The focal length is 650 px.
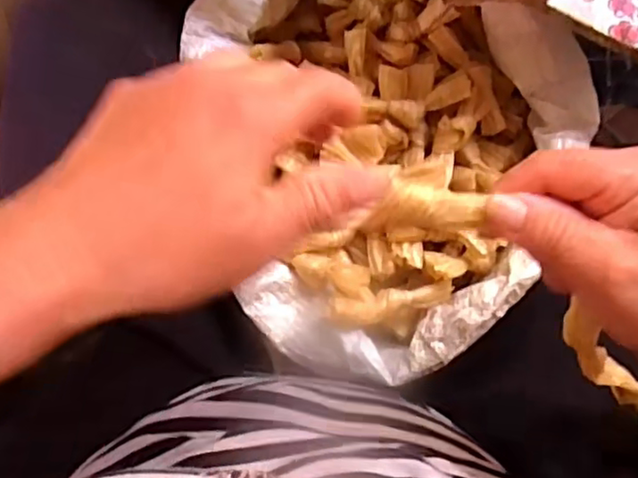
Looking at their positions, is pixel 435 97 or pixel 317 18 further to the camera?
pixel 317 18

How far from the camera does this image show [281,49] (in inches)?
17.36

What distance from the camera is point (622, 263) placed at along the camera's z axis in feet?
0.737

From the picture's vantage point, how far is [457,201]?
25.4cm

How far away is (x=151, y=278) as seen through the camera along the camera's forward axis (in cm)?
21.1

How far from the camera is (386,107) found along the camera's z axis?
396 millimetres

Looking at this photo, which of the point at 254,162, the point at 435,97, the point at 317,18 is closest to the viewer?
the point at 254,162

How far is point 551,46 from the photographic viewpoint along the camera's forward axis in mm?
413

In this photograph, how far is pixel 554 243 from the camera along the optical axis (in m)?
0.239

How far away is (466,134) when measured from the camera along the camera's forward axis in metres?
0.397

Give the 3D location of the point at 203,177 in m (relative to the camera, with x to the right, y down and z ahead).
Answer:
(-0.037, -0.020, 0.215)

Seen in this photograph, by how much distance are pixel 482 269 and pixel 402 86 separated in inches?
5.06

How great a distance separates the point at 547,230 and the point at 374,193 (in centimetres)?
6.9

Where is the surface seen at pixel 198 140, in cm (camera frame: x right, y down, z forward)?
(-3.9, -3.3, 21.9)

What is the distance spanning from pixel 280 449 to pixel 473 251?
7.19 inches

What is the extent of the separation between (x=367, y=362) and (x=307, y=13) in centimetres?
26.3

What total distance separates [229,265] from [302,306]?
20.4 centimetres

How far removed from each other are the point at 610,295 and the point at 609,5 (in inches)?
7.85

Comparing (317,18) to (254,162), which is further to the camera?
(317,18)

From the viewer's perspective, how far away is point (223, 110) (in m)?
0.225

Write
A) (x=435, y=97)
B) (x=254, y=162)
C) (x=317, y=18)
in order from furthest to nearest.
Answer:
(x=317, y=18) → (x=435, y=97) → (x=254, y=162)

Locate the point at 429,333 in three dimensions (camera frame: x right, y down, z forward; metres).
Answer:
(0.068, 0.056, 0.385)
